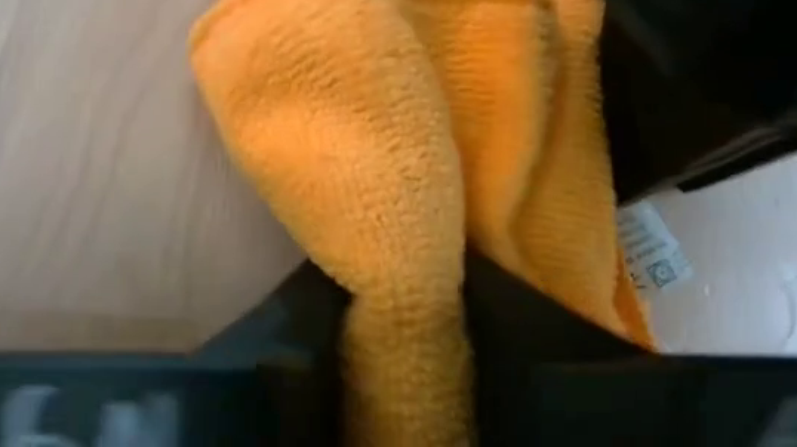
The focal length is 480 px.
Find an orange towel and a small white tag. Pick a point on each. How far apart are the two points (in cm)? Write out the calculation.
Orange towel: pixel (391, 42), depth ≈ 8.9 cm
Small white tag: pixel (658, 264), depth ≈ 10.9 cm
Difference across the image ≈ 7.7 cm
Depth difference = 10.9 − 8.9 = 2.0 cm
Total distance = √(difference across the image² + depth difference²) = √(7.7² + 2.0²) = 8.0 cm
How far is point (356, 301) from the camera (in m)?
0.079
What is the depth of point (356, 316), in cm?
7.9
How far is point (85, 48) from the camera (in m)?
0.079
